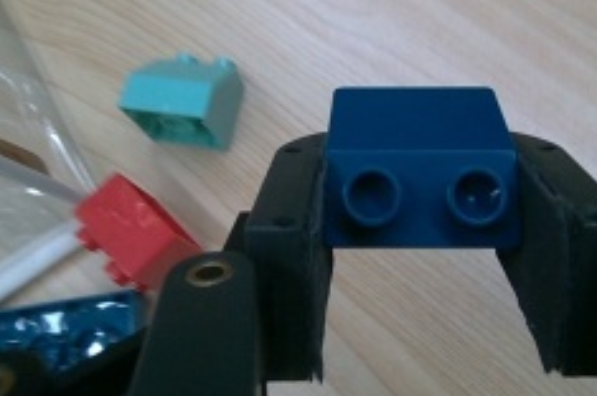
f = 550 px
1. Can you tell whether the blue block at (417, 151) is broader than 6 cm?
No.
